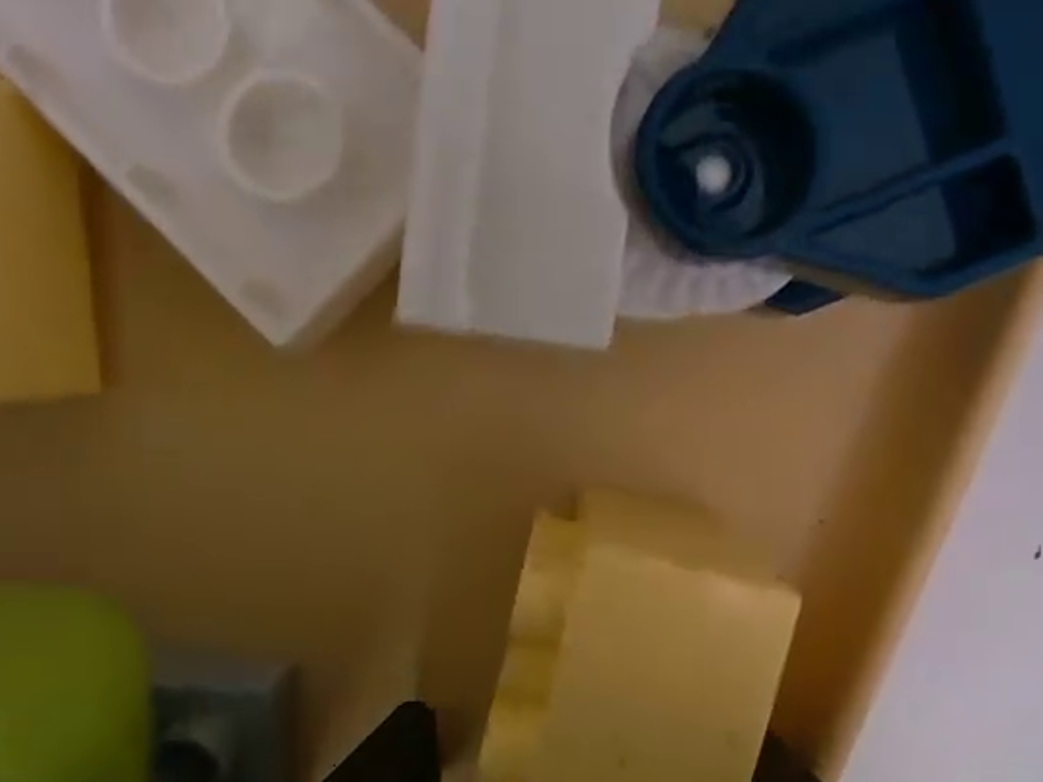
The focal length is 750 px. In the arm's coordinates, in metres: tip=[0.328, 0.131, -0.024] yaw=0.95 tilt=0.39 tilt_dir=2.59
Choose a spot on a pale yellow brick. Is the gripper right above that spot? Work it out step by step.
Pale yellow brick: at (647, 729)
Spot straight below the gripper: (570, 738)
Gap right in the image ≈ 0.008 m
Gap up in the image ≈ 0.013 m
Image right, in the arm's axes = (cos(yaw), sin(yaw)) = (cos(0.95), sin(0.95)) = (0.582, 0.813)
Image up, in the arm's axes = (-sin(yaw), cos(yaw)) = (-0.813, 0.582)
Move = gap right × image right + gap up × image up = 0.008 × (0.582, 0.813) + 0.013 × (-0.813, 0.582) = (-0.006, 0.014) m
Target = tip + move = (0.328, 0.131) + (-0.006, 0.014) = (0.322, 0.145) m
Distance to move = √((-0.006)² + 0.014²) = 0.015 m
Lined up (within 0.02 m)? 0.015 < 0.02, so yes
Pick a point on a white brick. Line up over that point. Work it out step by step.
White brick: at (284, 135)
Spot straight below the gripper: (570, 738)
Gap right in the image ≈ -0.028 m
Gap up in the image ≈ 0.070 m
Image right, in the arm's axes = (cos(yaw), sin(yaw)) = (cos(0.95), sin(0.95)) = (0.582, 0.813)
Image up, in the arm's axes = (-sin(yaw), cos(yaw)) = (-0.813, 0.582)
Move = gap right × image right + gap up × image up = -0.028 × (0.582, 0.813) + 0.070 × (-0.813, 0.582) = (-0.073, 0.018) m
Target = tip + move = (0.328, 0.131) + (-0.073, 0.018) = (0.255, 0.149) m
Distance to move = √((-0.073)² + 0.018²) = 0.075 m
Lined up before the move (within 0.02 m)? 0.075 ≥ 0.02, so no
